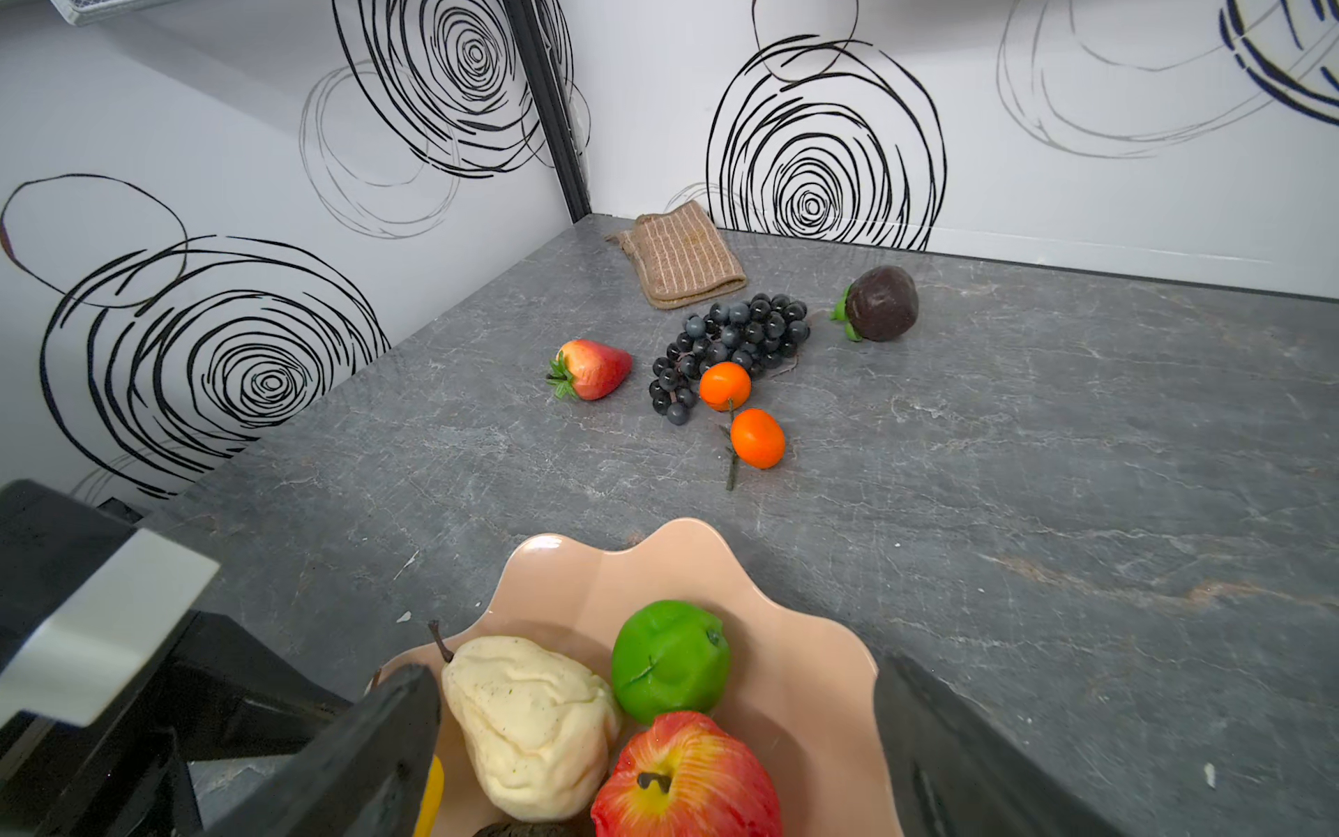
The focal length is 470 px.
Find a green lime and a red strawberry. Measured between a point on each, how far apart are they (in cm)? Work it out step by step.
Green lime: pixel (671, 649), depth ≈ 21.4 cm
Red strawberry: pixel (588, 370), depth ≈ 43.0 cm
Gap across the image ≈ 15.4 cm
Depth gap = 43.0 − 21.4 = 21.6 cm
Straight-line distance = √(gap across the image² + depth gap²) = √(15.4² + 21.6²) = 26.5 cm
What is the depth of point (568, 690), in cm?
21.4
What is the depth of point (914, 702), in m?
0.081
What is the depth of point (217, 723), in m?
0.182
